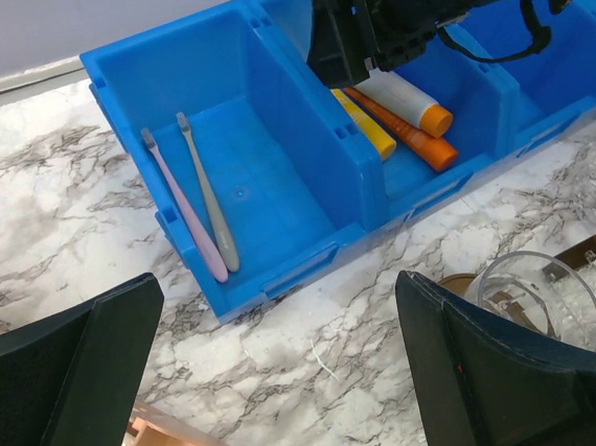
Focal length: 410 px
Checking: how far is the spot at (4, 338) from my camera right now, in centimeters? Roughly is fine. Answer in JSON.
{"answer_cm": 9}
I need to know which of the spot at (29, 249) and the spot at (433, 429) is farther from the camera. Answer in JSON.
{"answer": "spot at (29, 249)"}
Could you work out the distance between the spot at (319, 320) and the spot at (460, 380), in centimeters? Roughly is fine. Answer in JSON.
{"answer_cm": 28}
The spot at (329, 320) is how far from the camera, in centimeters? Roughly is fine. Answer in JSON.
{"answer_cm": 37}
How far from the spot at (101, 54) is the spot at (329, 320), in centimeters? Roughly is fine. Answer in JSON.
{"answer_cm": 30}
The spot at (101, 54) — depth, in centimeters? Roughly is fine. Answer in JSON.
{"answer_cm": 34}
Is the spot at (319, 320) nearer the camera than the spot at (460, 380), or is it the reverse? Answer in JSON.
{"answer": "spot at (460, 380)"}
